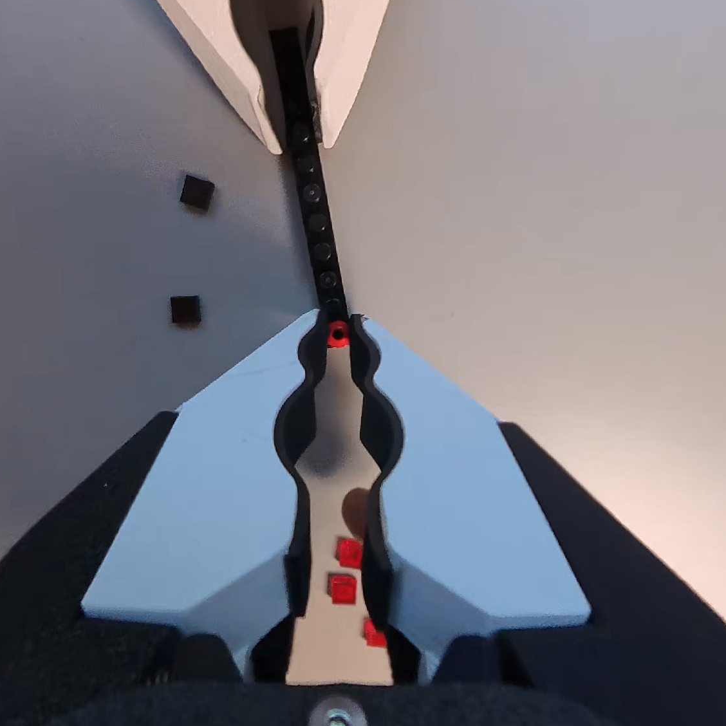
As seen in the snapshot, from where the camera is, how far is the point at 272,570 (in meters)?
0.07

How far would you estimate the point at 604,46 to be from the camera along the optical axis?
0.15 m

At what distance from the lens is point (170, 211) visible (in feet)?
0.49

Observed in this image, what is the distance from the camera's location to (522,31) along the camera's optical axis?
5.78 inches

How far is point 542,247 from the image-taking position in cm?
15.6

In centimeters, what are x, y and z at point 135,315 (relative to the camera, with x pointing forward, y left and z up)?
(15.4, 7.0, 1.5)

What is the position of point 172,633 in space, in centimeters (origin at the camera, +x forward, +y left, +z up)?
(6.1, 2.3, -3.2)

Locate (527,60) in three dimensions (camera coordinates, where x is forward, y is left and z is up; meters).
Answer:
(0.148, -0.045, 0.085)

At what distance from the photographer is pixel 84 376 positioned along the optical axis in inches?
6.17

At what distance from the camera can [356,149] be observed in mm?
150

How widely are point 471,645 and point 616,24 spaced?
0.16 metres

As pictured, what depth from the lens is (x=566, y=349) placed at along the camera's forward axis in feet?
0.53

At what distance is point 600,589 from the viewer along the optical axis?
2.66 inches
